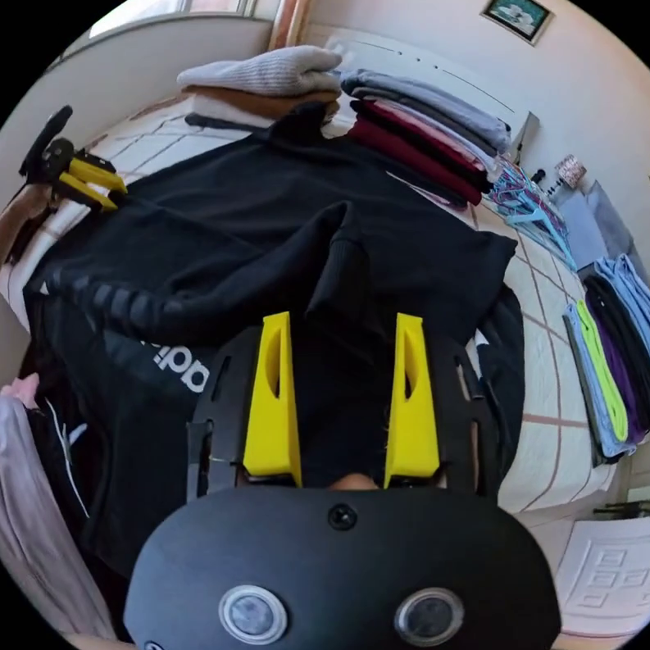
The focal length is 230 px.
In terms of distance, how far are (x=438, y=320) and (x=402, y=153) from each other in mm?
367

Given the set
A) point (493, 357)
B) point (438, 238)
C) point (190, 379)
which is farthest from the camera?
point (438, 238)

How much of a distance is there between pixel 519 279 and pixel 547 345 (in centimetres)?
15.1

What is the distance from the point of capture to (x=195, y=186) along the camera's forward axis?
11.51 inches

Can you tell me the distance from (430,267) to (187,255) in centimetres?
29.6

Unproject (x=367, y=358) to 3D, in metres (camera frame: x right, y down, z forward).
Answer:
(0.040, 0.032, 0.214)

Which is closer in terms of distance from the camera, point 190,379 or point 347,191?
point 190,379

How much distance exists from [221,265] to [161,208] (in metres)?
0.15

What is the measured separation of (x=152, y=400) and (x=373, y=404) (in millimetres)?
213

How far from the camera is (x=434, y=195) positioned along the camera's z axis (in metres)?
0.42

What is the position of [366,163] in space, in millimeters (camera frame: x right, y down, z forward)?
(71, -308, 375)

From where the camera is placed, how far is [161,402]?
0.18 m

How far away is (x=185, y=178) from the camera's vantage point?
0.994 feet

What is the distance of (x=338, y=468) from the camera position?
0.18 meters

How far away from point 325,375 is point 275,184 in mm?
291

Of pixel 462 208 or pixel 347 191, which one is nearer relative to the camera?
pixel 347 191

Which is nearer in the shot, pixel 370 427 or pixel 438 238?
pixel 370 427

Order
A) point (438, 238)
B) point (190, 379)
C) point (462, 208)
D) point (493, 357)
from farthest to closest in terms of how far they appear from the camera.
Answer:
point (462, 208)
point (438, 238)
point (493, 357)
point (190, 379)

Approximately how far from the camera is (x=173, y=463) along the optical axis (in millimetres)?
162

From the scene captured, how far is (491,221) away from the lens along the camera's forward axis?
0.47 metres

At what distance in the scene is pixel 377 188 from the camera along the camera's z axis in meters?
0.34

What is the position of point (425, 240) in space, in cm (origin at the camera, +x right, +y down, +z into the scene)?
(13.8, -12.2, 29.5)

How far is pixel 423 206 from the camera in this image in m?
0.33
